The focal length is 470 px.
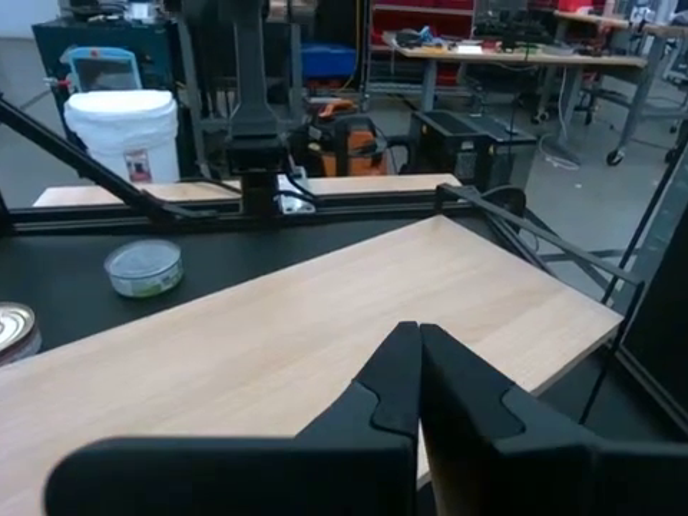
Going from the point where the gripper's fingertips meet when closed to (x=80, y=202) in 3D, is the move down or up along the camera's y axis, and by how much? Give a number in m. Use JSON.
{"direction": "up", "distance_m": 0.110}

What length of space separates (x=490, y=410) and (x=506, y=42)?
3607mm

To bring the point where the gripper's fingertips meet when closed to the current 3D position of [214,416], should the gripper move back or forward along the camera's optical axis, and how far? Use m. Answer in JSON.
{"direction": "forward", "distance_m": 0.145}

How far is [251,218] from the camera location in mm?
724

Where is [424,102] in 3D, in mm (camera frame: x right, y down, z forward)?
(599, -1141, 3381)

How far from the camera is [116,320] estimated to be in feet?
1.773

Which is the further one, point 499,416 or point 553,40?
point 553,40

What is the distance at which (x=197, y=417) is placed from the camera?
252 millimetres

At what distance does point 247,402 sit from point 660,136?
442.5 centimetres

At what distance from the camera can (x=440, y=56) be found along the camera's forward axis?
293.6 cm

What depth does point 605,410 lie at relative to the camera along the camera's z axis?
0.437 metres

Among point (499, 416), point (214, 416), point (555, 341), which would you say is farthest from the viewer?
point (555, 341)

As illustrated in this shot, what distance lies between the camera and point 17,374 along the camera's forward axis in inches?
10.89

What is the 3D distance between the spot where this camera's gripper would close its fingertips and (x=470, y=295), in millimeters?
254

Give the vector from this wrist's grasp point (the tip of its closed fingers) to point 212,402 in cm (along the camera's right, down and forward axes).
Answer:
(-9.1, 6.0, 15.3)

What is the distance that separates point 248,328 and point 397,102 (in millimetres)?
4272

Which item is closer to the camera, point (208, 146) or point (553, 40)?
point (208, 146)

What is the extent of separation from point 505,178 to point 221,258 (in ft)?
6.466

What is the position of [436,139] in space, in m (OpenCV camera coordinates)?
(0.479, -0.608, 2.366)

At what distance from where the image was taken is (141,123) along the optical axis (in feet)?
7.267

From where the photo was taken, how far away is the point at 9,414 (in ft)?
0.829

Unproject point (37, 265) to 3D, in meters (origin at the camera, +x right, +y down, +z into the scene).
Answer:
(-0.396, 0.010, 0.628)

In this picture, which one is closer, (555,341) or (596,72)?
(555,341)

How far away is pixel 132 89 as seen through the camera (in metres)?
2.500

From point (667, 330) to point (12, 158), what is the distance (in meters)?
3.399

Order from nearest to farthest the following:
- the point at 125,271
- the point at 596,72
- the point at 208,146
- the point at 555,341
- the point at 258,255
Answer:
the point at 555,341 < the point at 125,271 < the point at 258,255 < the point at 208,146 < the point at 596,72

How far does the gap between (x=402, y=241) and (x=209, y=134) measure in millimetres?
2778
